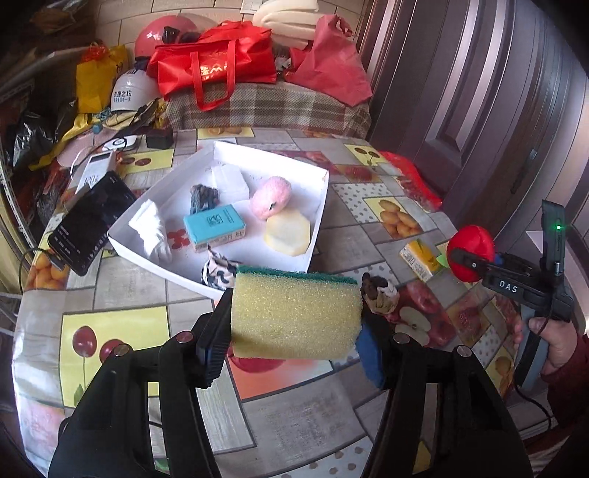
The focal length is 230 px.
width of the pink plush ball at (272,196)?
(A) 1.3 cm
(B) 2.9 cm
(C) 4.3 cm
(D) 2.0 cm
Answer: C
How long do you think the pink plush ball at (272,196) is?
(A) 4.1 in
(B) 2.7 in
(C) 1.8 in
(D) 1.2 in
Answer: B
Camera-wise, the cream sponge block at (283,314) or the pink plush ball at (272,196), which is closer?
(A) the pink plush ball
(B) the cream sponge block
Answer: B
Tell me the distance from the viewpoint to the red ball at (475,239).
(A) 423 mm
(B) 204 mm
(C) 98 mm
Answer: B
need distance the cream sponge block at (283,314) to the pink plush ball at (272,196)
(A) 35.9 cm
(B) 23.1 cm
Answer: B
